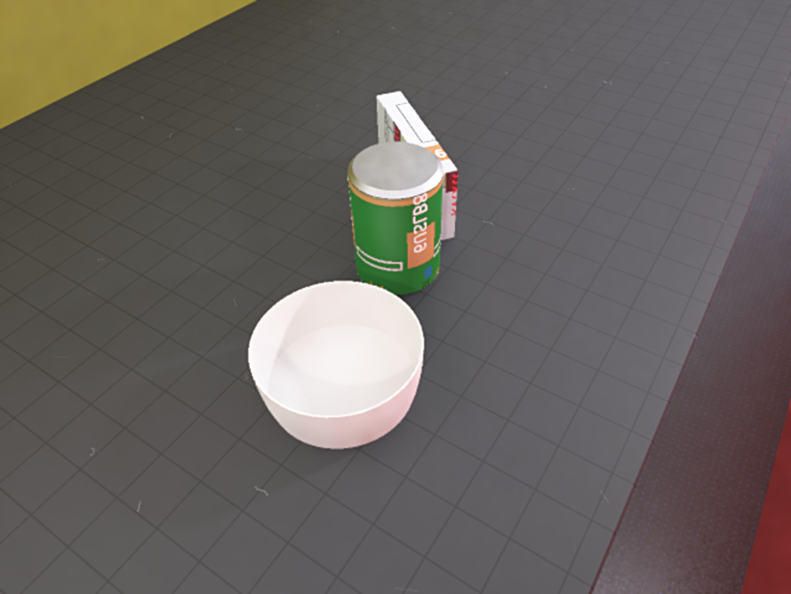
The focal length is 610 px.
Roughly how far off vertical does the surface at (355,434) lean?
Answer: Around 8 deg.
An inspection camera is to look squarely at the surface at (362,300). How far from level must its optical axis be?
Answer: Around 4 deg.
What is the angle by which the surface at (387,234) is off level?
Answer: Around 90 deg.
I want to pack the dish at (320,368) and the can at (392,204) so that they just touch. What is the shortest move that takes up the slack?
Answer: Around 3.4 cm.
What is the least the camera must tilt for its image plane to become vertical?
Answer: Around 46 deg.
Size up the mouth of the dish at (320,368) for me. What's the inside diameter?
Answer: Around 12.0 cm.
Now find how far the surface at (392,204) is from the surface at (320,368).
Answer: Around 13.5 cm.
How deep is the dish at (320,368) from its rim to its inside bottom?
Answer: Around 4.4 cm.
